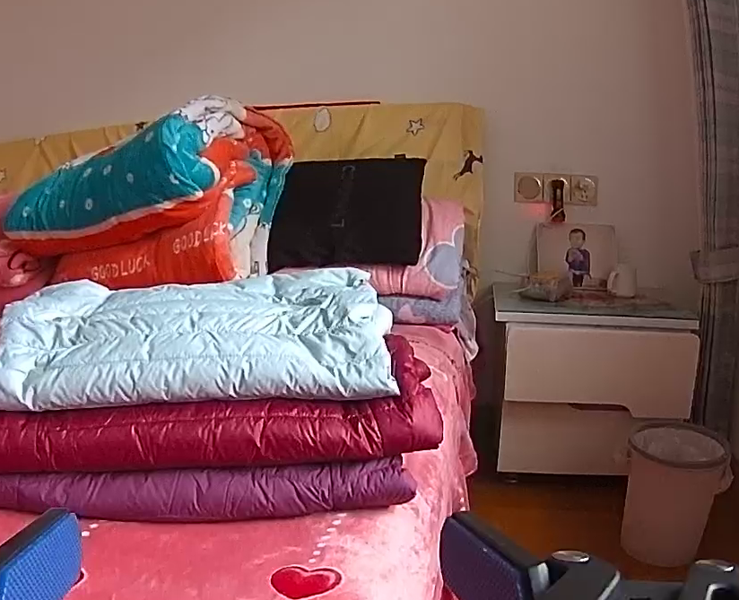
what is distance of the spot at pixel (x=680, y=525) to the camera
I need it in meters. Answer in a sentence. Seen from the camera, the spot at pixel (x=680, y=525) lies at a depth of 1.207 meters.
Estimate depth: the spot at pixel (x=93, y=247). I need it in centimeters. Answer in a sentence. From where the picture was taken, the spot at pixel (x=93, y=247) is about 123.6 centimeters away.
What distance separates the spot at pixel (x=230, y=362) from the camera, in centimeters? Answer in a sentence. The spot at pixel (x=230, y=362) is at a depth of 43.0 centimeters.
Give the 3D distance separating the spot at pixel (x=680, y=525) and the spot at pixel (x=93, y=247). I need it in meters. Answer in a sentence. A string stretched from the spot at pixel (x=680, y=525) to the spot at pixel (x=93, y=247) would measure 1.314 meters.
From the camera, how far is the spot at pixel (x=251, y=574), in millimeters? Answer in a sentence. The spot at pixel (x=251, y=574) lies at roughly 411 millimeters from the camera.
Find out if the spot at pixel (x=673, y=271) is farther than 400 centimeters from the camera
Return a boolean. False
